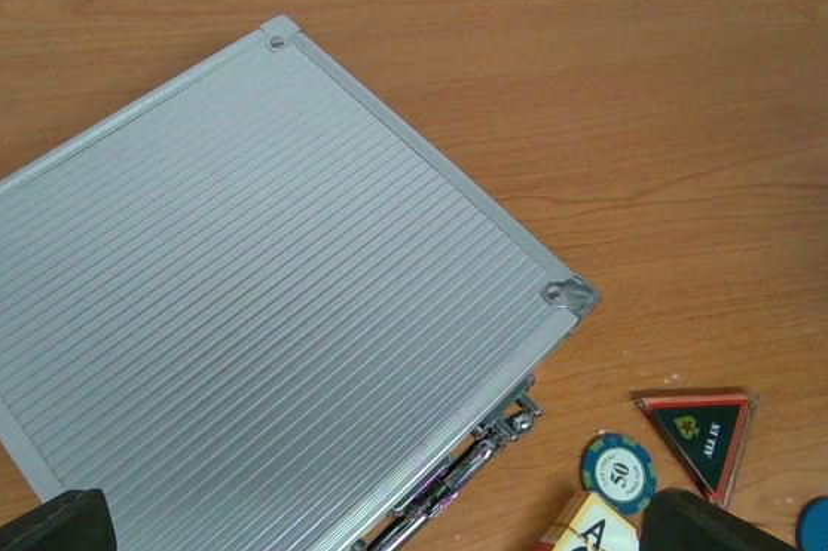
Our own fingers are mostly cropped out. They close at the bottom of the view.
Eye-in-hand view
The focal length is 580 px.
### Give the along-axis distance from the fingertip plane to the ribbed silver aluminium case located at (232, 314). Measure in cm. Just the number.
12.8

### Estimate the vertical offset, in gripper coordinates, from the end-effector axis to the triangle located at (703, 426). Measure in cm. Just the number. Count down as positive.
11.0

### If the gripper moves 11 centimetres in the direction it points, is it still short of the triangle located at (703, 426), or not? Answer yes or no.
Yes

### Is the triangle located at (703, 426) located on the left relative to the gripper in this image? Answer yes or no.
No

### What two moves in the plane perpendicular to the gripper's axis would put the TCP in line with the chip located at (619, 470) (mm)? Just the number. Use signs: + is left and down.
(-124, 124)

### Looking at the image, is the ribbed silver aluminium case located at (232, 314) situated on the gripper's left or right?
left

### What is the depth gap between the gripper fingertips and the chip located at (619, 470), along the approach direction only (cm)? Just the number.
16.5

